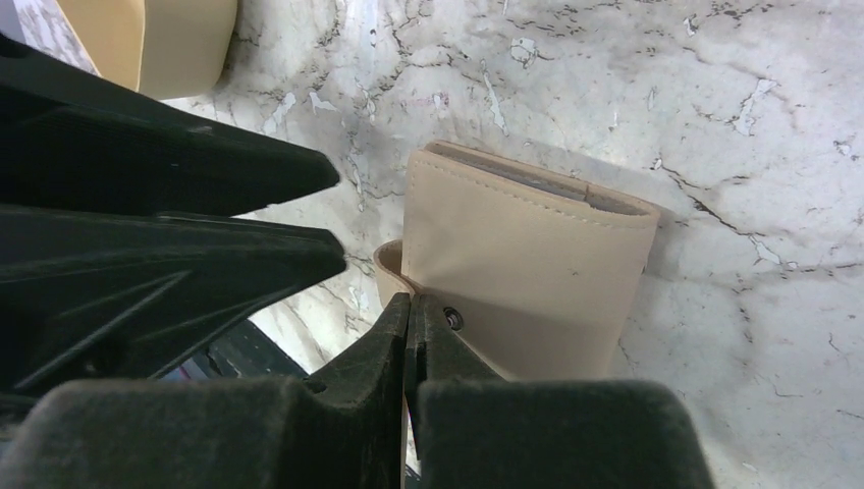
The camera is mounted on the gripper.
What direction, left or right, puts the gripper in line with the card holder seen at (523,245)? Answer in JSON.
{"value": "right"}
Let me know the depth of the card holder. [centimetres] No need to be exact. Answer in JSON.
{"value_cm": 12}
